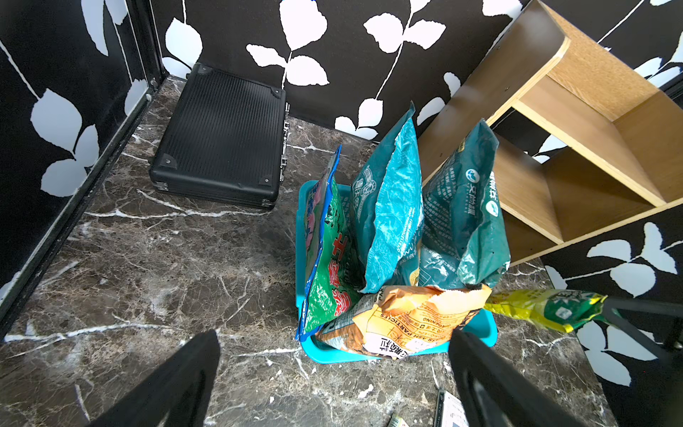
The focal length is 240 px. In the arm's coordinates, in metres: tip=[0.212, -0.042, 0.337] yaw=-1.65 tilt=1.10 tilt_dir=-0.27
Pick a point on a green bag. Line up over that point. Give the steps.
Green bag: at (466, 251)
Spot straight below the gripper: (254, 371)
Offset right in the image ~ 0.172 m
Offset up in the image ~ 0.094 m
Image right, in the arm's axes = (cos(yaw), sin(yaw)) = (cos(-1.65), sin(-1.65)) = (-0.079, -0.997)
Image up, in the arm's axes = (-sin(yaw), cos(yaw)) = (0.997, -0.079)
Move = offset right * image right + offset up * image up = 0.172 * (-0.079, -0.997) + 0.094 * (0.997, -0.079) = (0.080, -0.179) m
New position = tip + move = (0.212, -0.042) + (0.080, -0.179) = (0.292, -0.221) m
Length of the move = sqrt(0.080**2 + (-0.179)**2) = 0.196 m
Lined up to begin with (within 0.02 m)? 0.196 >= 0.02, so no
